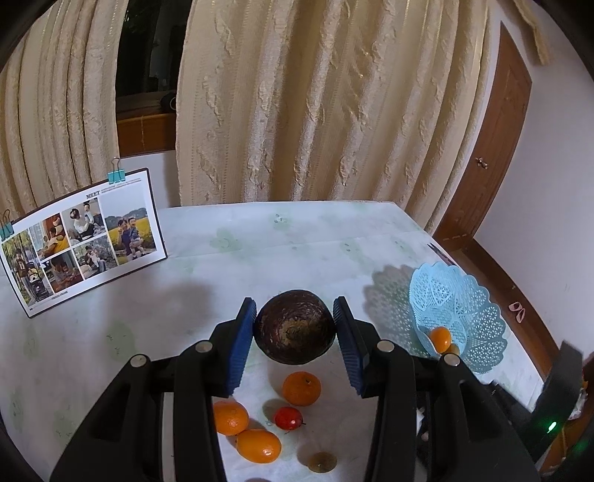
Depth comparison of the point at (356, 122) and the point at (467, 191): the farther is the point at (467, 191).
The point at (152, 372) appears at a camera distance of 0.059 m.
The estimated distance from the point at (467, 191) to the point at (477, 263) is 1.127 m.
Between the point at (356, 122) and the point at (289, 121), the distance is 0.194 m.
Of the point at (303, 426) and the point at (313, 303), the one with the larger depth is the point at (303, 426).
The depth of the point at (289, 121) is 0.586 m.
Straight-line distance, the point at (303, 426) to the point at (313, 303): 0.171 m.
